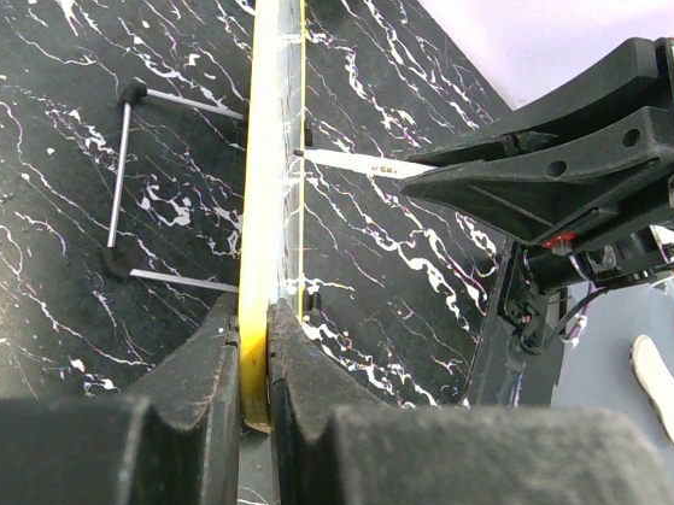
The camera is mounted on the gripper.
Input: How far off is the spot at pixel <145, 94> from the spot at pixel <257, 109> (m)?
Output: approximately 0.302 m
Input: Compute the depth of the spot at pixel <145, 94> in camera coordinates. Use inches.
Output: approximately 15.4 in
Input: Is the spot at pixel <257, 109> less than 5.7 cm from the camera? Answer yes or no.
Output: no
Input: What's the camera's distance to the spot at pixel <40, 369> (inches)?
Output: approximately 11.2 in
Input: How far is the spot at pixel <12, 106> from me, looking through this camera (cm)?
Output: approximately 32.1 cm
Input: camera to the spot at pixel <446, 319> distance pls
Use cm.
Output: approximately 54.4 cm
